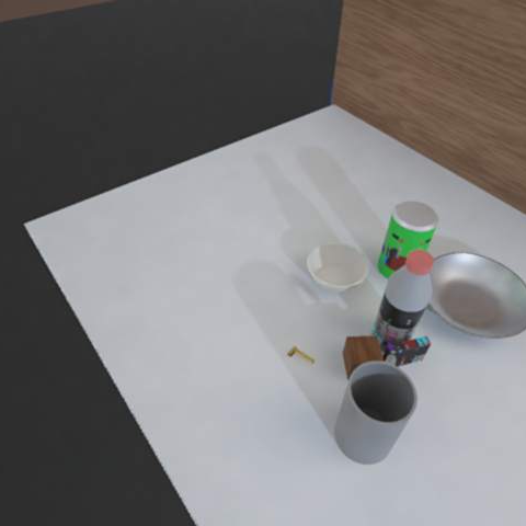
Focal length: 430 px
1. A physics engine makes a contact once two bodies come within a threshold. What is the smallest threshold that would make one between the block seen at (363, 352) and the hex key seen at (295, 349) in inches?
1.6
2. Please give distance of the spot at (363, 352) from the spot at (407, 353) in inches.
2.4
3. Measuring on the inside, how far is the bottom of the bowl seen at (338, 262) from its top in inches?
1.3
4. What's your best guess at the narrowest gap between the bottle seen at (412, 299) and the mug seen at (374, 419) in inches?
2.1
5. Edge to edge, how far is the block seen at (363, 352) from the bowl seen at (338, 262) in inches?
3.5
